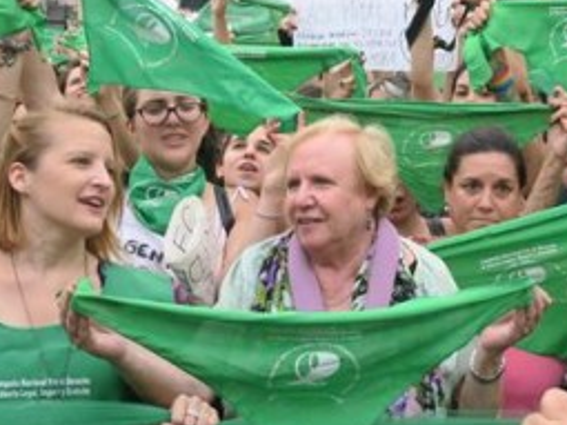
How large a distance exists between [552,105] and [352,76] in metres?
3.20

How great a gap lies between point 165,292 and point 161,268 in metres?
1.16

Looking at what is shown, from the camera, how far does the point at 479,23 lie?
6785 mm

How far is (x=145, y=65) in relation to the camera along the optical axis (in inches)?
202

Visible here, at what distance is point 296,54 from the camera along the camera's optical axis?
7.76 m

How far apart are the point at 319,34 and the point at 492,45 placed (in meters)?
5.93

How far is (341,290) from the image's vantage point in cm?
337

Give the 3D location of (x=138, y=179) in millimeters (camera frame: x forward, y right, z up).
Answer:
(5164, -602, 140)

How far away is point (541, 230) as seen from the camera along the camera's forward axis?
3.91m

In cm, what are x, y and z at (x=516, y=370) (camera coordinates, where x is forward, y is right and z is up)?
(379, 73, -49)

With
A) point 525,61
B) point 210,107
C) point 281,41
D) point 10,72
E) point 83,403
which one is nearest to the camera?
point 83,403

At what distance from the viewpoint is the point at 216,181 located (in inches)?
245

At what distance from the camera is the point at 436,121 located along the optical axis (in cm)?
595

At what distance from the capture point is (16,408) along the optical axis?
10.6 feet

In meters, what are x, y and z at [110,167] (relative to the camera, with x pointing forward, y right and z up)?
(3.61, -0.50, 0.13)

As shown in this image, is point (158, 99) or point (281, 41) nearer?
point (158, 99)

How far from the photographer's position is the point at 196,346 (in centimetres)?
311

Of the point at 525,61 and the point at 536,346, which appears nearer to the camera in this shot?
the point at 536,346

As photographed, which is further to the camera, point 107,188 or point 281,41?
point 281,41

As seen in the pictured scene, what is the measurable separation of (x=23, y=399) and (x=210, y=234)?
141 centimetres

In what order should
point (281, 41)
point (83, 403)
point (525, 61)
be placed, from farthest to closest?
point (281, 41)
point (525, 61)
point (83, 403)

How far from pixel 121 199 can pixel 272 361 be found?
2.96ft

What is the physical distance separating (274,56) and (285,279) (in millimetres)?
4467
